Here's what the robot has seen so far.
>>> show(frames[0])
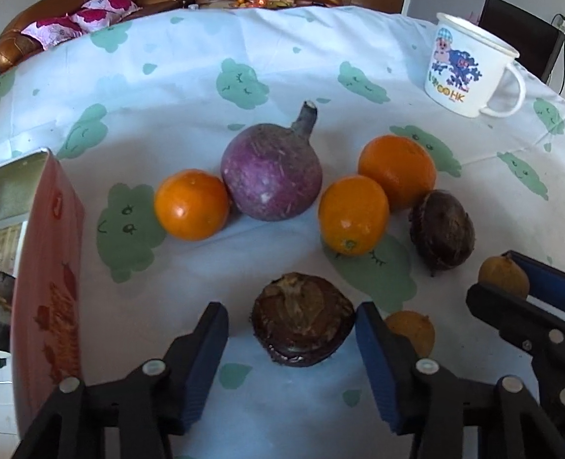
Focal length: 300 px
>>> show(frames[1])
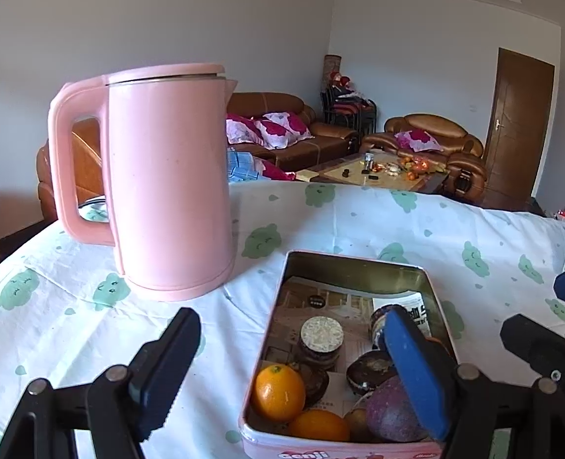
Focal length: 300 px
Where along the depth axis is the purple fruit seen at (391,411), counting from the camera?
Somewhere near 14 cm.
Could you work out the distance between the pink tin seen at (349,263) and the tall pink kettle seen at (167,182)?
Close to 20 cm.
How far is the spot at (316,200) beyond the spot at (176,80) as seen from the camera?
The spot at (316,200) sits 22 cm further back.
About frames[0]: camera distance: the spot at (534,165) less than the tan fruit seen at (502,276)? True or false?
false
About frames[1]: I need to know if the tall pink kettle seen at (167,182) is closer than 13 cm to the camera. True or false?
false
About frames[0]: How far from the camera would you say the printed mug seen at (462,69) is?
Close to 23 cm.
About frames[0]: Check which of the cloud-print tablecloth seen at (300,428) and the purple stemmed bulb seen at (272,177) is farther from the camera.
The purple stemmed bulb is the more distant one.
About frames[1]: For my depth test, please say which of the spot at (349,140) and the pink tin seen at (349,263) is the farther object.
My answer is the spot at (349,140).
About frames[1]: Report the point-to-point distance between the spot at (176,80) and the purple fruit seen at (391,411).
I'd say 28 cm.
